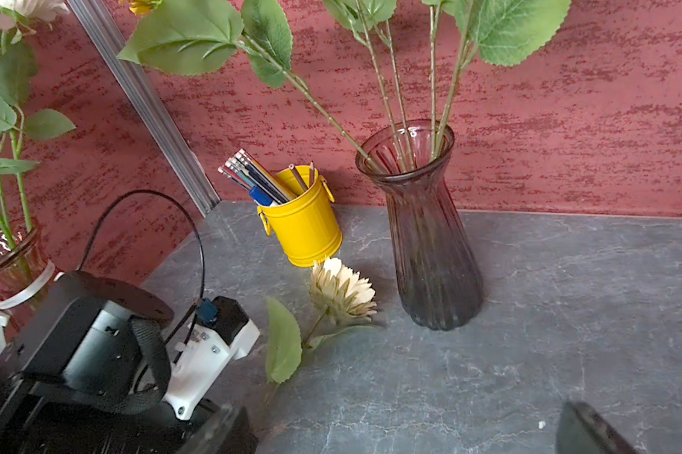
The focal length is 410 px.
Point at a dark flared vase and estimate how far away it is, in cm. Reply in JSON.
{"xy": [438, 276], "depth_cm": 43.2}
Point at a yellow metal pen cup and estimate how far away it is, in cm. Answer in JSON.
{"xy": [302, 220], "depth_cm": 57.9}
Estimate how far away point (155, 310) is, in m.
0.295
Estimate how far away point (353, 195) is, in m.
0.737
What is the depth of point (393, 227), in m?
0.428
